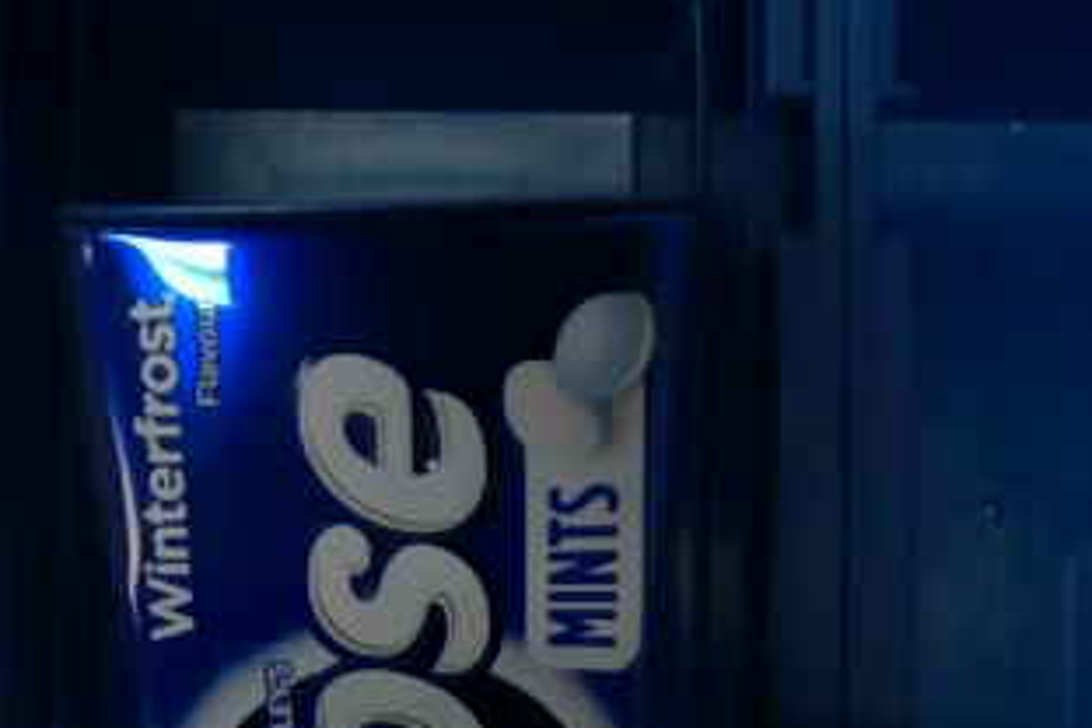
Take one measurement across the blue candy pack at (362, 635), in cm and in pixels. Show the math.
True size ≈ 3.2 cm
Opposite edges: (131, 638), (652, 633)
Apparent size = √((652 − 131)² + (638 − 633)²) = 521 px
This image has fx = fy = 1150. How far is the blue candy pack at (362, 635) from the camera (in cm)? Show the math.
Depth = focal length × true size / apparent size = 1150 × 3.2 / 521 = 7.1 cm
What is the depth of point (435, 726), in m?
0.07
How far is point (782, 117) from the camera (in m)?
0.12
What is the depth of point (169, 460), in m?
0.07
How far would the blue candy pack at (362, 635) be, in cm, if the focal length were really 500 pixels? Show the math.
Depth = focal length × true size / apparent size = 500 × 3.2 / 521 = 3.1 cm
